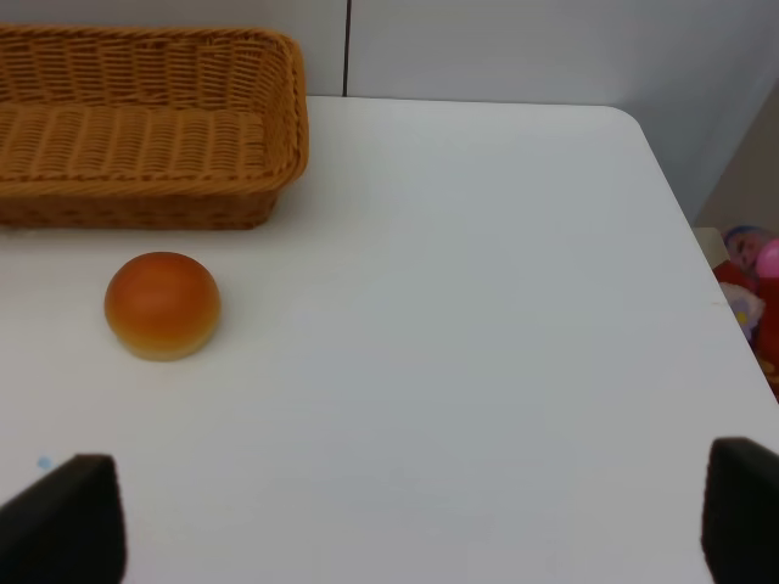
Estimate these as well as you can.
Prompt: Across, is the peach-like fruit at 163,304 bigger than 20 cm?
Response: no

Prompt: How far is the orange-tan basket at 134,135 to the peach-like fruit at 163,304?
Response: 228 mm

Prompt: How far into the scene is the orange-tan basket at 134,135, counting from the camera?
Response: 591 mm

